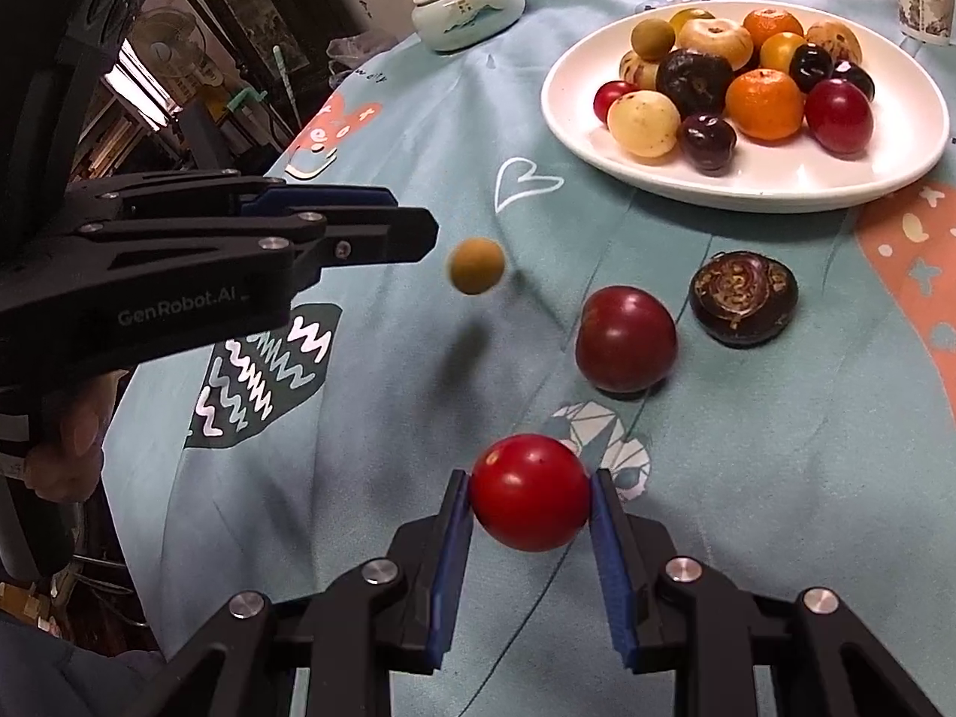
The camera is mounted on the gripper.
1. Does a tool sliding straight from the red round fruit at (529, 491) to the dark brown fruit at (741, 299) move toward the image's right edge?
Yes.
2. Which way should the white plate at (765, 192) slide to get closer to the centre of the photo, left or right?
Left.
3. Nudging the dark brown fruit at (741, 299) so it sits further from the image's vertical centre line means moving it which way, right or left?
Right.
